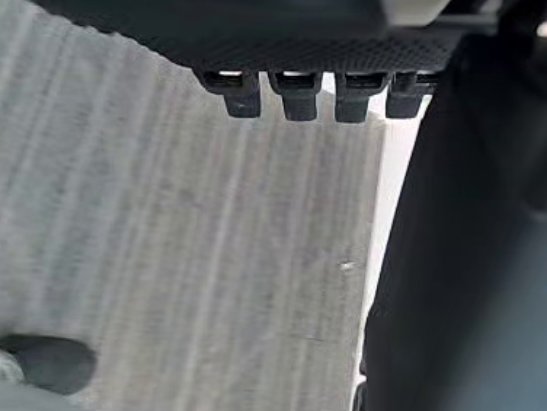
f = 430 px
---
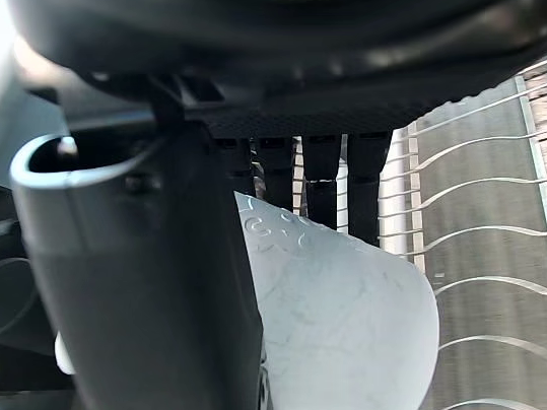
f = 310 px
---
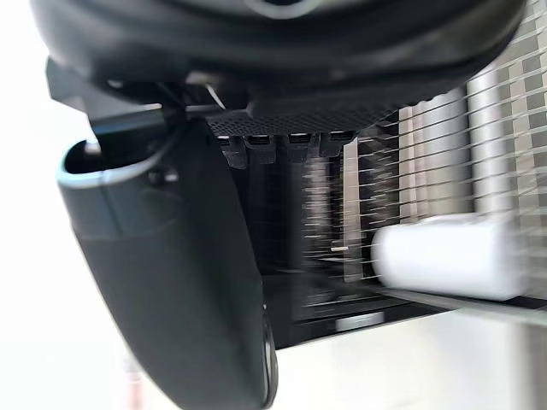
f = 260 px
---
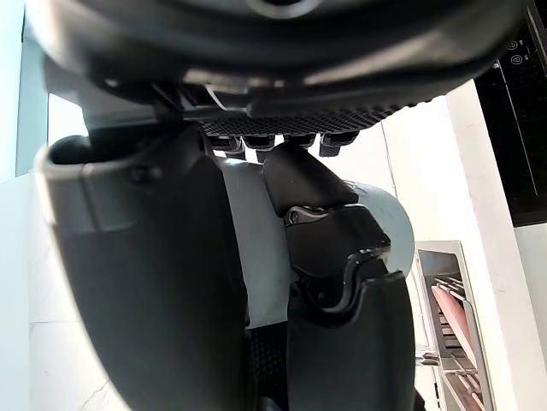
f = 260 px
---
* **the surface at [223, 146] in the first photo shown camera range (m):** 0.666
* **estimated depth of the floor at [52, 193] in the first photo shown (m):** 0.562
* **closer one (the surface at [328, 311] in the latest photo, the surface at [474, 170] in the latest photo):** surface at [328, 311] in the latest photo
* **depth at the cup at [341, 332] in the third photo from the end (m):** 0.088
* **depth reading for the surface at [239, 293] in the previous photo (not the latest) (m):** 0.068
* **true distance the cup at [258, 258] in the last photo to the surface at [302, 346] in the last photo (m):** 0.029
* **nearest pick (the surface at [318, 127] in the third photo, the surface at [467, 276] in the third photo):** surface at [318, 127] in the third photo
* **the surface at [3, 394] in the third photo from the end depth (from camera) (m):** 0.198
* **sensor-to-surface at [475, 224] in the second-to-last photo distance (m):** 0.289
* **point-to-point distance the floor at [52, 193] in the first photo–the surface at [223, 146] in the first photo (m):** 0.231
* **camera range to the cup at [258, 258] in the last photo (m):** 0.085
